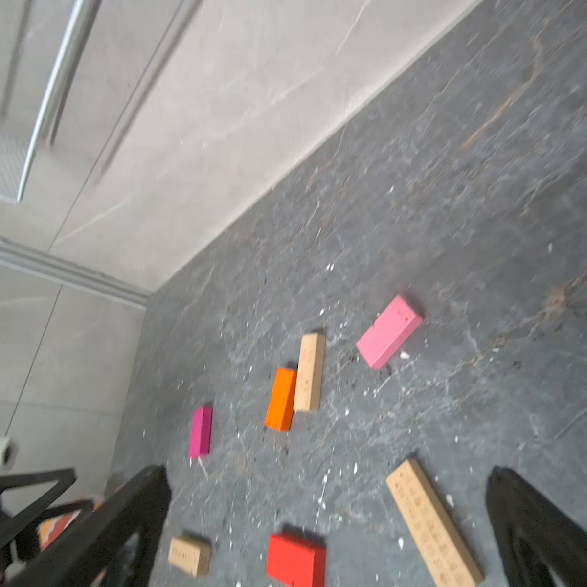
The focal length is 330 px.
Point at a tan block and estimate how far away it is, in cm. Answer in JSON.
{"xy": [452, 567], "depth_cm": 20.9}
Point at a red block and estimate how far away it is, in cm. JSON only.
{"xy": [296, 565], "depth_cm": 28.4}
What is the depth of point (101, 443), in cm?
73.3
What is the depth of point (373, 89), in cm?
45.5
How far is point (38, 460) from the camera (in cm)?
65.7
